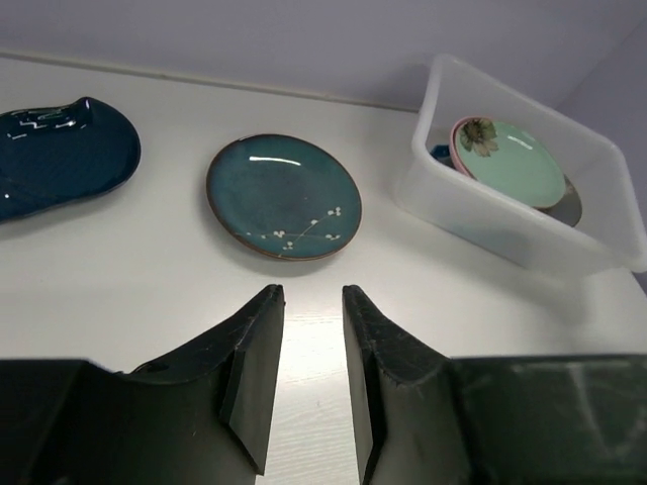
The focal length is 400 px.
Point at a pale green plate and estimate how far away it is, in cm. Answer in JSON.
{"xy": [497, 152], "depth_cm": 66.7}
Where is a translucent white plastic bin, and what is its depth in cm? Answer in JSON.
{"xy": [608, 194], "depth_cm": 66.4}
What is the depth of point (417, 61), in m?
0.70
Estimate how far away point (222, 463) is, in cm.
7.2
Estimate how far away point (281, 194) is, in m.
0.55
